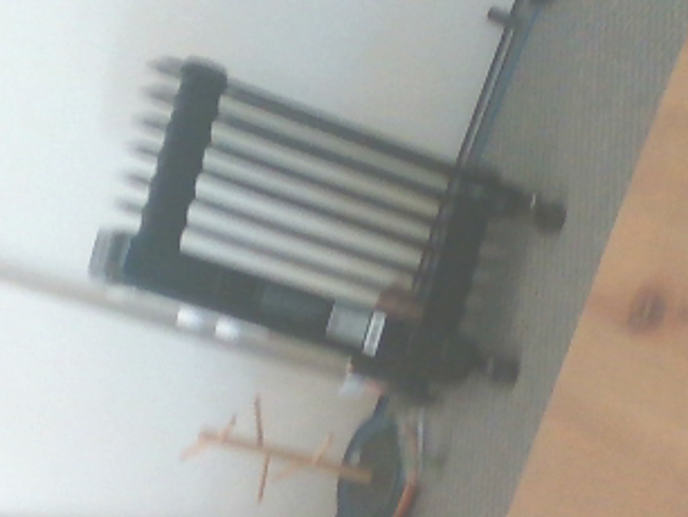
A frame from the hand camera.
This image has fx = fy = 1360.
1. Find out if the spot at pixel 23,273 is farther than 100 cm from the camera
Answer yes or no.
Yes.
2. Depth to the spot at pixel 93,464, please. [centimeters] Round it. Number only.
221
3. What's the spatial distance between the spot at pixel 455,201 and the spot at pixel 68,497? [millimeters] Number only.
788
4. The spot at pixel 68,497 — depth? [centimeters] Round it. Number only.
220
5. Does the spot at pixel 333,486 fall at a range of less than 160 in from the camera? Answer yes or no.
Yes.
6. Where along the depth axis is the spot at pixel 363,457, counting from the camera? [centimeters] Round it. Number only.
235
